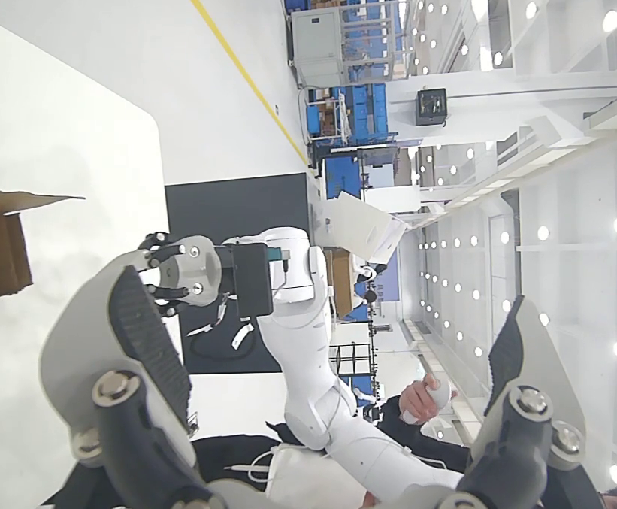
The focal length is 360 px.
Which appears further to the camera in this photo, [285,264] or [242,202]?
[242,202]

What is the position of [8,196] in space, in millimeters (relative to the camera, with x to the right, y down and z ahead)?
(-243, -47, 296)

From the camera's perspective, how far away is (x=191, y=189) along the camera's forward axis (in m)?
1.385

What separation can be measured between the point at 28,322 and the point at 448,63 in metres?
7.340

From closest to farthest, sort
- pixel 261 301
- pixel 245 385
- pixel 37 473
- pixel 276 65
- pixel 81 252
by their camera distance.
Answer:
pixel 261 301 → pixel 37 473 → pixel 81 252 → pixel 245 385 → pixel 276 65

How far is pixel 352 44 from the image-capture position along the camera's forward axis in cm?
582.8

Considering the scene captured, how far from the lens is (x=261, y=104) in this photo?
4156mm

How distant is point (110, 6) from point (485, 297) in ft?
22.058

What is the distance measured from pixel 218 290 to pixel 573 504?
14.71 inches

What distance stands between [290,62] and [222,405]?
5257 mm

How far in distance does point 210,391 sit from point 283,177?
1.748m

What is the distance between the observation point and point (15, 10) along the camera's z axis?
1.204 m

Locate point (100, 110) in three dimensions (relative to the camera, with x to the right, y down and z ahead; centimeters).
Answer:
(-34.7, -24.0, 62.1)

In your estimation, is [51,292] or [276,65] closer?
[51,292]

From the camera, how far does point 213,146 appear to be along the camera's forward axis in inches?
109.90

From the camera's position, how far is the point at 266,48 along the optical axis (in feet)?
14.660

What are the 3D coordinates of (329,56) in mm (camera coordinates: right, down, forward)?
(328, -3078, 5717)

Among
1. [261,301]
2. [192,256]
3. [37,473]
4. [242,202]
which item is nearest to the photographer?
[261,301]

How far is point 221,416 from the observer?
257.8 centimetres

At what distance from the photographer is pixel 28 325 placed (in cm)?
45.3

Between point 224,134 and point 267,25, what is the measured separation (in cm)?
247.8

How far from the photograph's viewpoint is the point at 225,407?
2.665 meters
